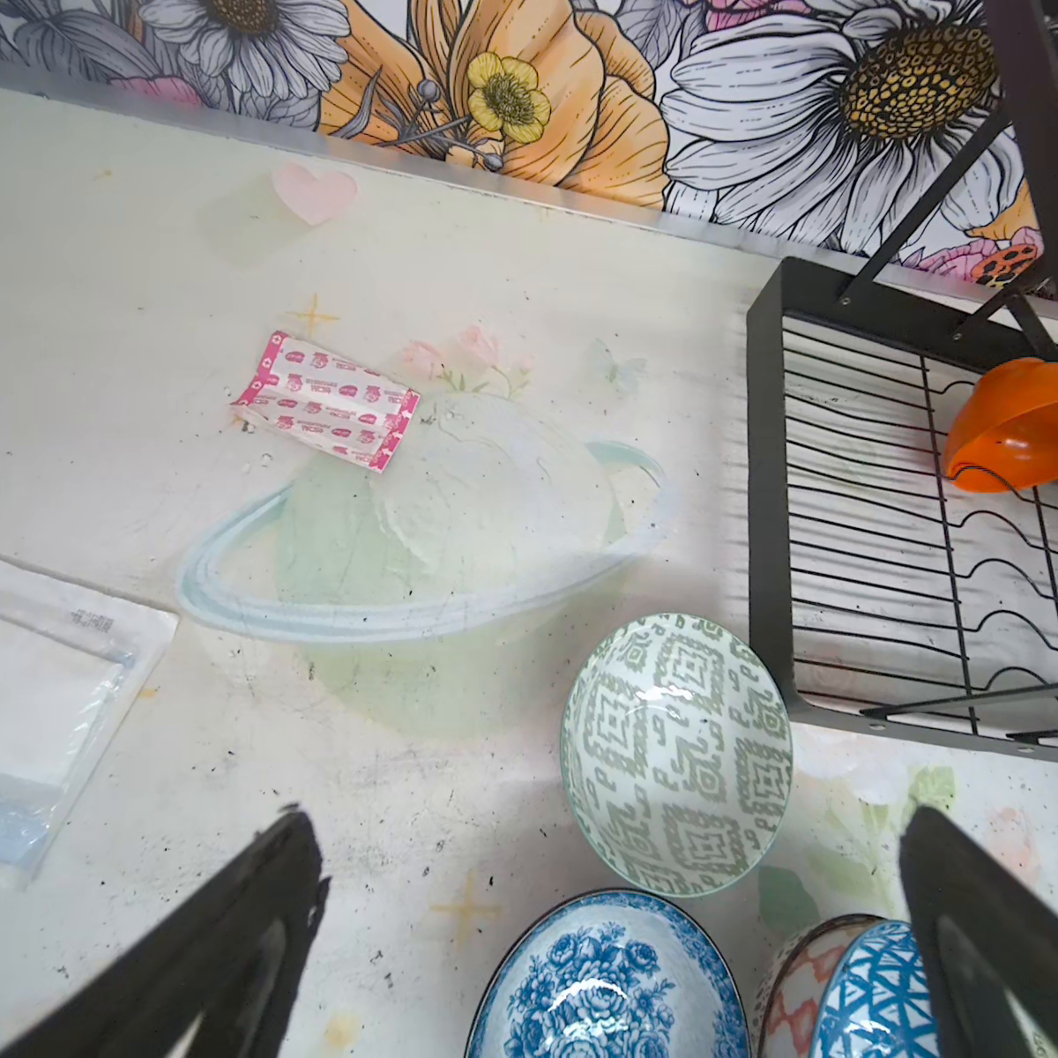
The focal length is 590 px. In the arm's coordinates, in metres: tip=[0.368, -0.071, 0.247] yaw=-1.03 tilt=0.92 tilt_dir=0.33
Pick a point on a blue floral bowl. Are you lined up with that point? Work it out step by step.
Blue floral bowl: at (614, 982)
Spot straight below the gripper: (486, 815)
Gap right in the picture ≈ 0.065 m
Gap up in the picture ≈ -0.069 m
Picture right, in the arm's axes = (cos(yaw), sin(yaw)) = (cos(-1.03), sin(-1.03)) = (0.515, -0.857)
Picture up, in the arm's axes = (-sin(yaw), cos(yaw)) = (0.857, 0.515)
Move = gap right × picture right + gap up × picture up = 0.065 × (0.515, -0.857) + (-0.069) × (0.857, 0.515) = (-0.026, -0.091) m
New position = tip + move = (0.368, -0.071) + (-0.026, -0.091) = (0.342, -0.162) m
Distance to move = √((-0.026)² + (-0.091)²) = 0.095 m
Lined up (within 0.02 m)? 0.095 ≥ 0.02, so no
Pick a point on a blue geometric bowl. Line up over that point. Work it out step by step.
Blue geometric bowl: at (873, 1019)
Spot straight below the gripper: (486, 815)
Gap right in the picture ≈ 0.152 m
Gap up in the picture ≈ -0.070 m
Picture right, in the arm's axes = (cos(yaw), sin(yaw)) = (cos(-1.03), sin(-1.03)) = (0.515, -0.857)
Picture up, in the arm's axes = (-sin(yaw), cos(yaw)) = (0.857, 0.515)
Move = gap right × picture right + gap up × picture up = 0.152 × (0.515, -0.857) + (-0.070) × (0.857, 0.515) = (0.018, -0.166) m
New position = tip + move = (0.368, -0.071) + (0.018, -0.166) = (0.386, -0.237) m
Distance to move = √(0.018² + (-0.166)²) = 0.167 m
Already lined up (within 0.02 m)? 0.167 ≥ 0.02, so no
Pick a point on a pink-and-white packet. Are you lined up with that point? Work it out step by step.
Pink-and-white packet: at (320, 398)
Spot straight below the gripper: (486, 815)
Gap right in the picture ≈ -0.113 m
Gap up in the picture ≈ 0.209 m
Picture right, in the arm's axes = (cos(yaw), sin(yaw)) = (cos(-1.03), sin(-1.03)) = (0.515, -0.857)
Picture up, in the arm's axes = (-sin(yaw), cos(yaw)) = (0.857, 0.515)
Move = gap right × picture right + gap up × picture up = -0.113 × (0.515, -0.857) + 0.209 × (0.857, 0.515) = (0.121, 0.204) m
New position = tip + move = (0.368, -0.071) + (0.121, 0.204) = (0.489, 0.133) m
Distance to move = √(0.121² + 0.204²) = 0.237 m
Lined up (within 0.02 m)? 0.237 ≥ 0.02, so no
